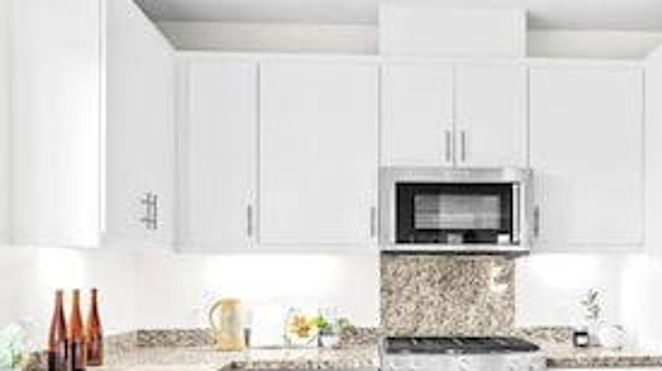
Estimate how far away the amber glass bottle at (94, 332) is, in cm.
325.8
